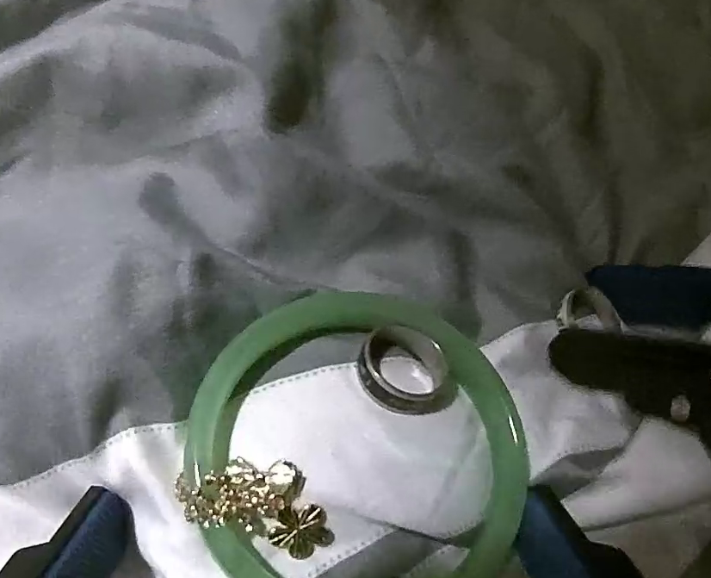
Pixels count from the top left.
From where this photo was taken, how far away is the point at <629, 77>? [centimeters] 19.1 cm
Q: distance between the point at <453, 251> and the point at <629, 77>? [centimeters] 13.3 cm
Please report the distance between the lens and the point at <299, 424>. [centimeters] 10.3 cm
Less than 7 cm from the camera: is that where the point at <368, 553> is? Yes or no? no
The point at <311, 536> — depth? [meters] 0.094 m
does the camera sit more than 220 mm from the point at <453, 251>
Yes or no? no
